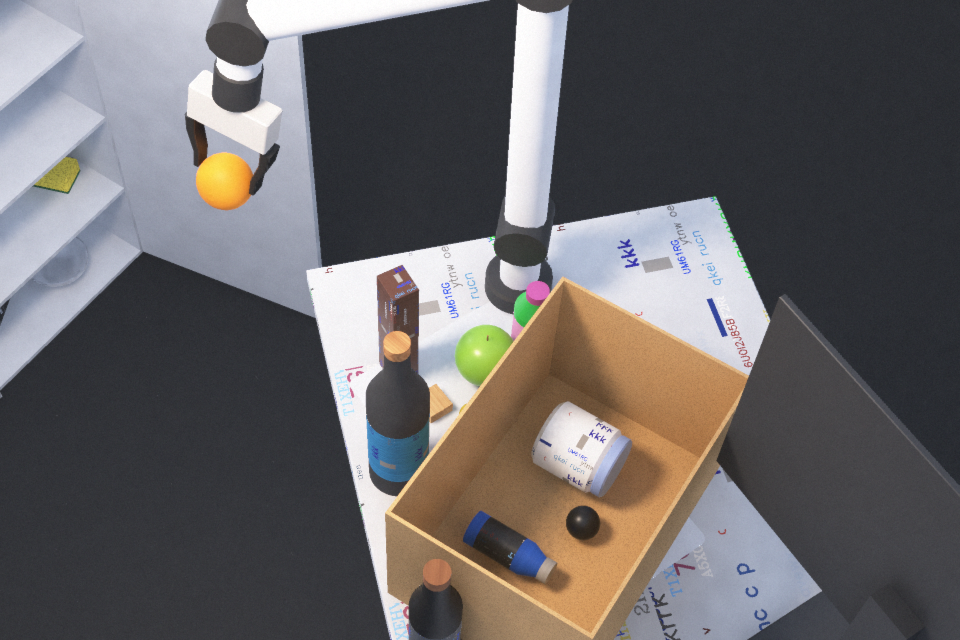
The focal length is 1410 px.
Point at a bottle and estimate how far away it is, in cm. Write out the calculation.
Location: (396, 418)
Opposite edges: (366, 413), (429, 413)
Size in pixels = 429 - 366 = 63 px
True size ≈ 7.3 cm
Distance from the camera = focal length · true size / size in pixels = 1410 · 7.3 / 63 = 163.4 cm
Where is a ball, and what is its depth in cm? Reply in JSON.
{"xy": [583, 522], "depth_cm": 172.4}
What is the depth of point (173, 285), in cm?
305.8
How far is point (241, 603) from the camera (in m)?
2.661
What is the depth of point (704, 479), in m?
1.715
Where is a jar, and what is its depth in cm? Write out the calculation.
Location: (581, 449)
Opposite edges: (542, 426), (619, 471)
Size in pixels = √((619 - 542)² + (471 - 426)²) = 89 px
True size ≈ 11.0 cm
Distance from the camera = focal length · true size / size in pixels = 1410 · 11.0 / 89 = 174.3 cm
